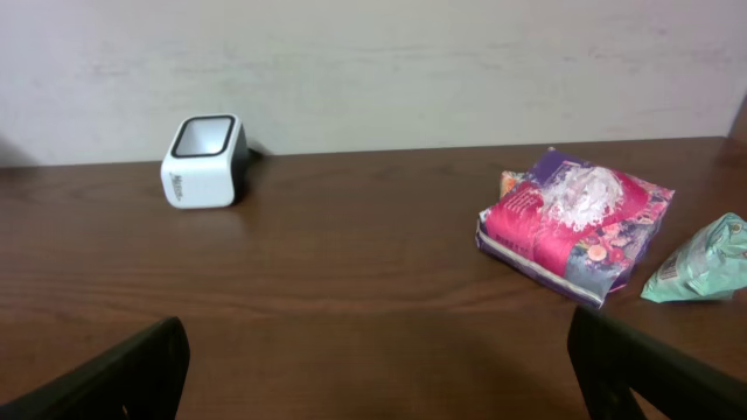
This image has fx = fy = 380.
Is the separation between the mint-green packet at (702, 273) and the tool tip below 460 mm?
yep
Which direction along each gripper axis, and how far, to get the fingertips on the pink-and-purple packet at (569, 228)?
163 mm right, 73 mm down and 205 mm forward
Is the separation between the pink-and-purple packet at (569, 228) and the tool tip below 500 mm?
yep
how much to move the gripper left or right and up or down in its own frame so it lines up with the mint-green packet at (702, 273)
256 mm right and 95 mm down
